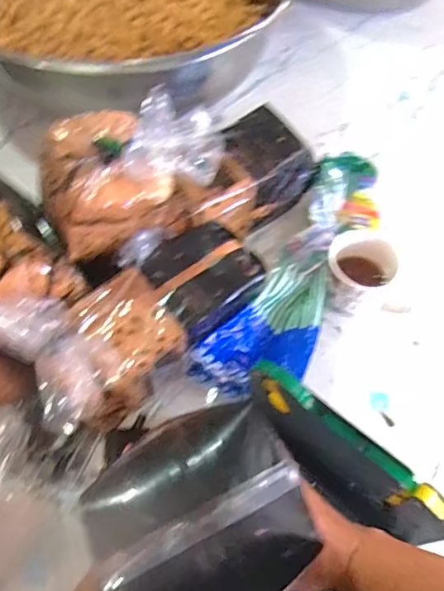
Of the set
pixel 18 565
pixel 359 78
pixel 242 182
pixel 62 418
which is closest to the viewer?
pixel 62 418

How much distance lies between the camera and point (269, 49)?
937 millimetres

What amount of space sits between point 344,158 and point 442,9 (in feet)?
1.832

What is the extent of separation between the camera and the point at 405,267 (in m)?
0.729

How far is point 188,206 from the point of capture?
61.7 cm

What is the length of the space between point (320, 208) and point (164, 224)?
239mm

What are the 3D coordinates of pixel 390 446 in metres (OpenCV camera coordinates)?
(0.191, 0.172, 0.583)

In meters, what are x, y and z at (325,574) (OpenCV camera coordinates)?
(0.080, 0.217, 0.404)

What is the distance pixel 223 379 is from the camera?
1.991ft

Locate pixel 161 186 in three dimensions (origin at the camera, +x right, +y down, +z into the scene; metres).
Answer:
(-0.064, -0.115, 0.529)

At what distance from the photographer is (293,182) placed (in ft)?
2.302

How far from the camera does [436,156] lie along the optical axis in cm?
81.7

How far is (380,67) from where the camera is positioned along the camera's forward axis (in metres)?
0.920

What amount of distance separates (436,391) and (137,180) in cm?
43.7

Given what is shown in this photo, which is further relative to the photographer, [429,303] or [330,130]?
[330,130]

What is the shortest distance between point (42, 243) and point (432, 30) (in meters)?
0.856

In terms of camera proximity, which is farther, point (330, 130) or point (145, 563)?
point (330, 130)

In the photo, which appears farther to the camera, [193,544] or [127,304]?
[127,304]

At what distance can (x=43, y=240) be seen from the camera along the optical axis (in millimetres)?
602

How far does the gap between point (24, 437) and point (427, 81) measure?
0.869 metres

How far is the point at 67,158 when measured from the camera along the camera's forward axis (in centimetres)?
50.1

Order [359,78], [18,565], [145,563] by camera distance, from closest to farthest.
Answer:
[145,563] < [18,565] < [359,78]

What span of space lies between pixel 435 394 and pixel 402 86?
1.874ft
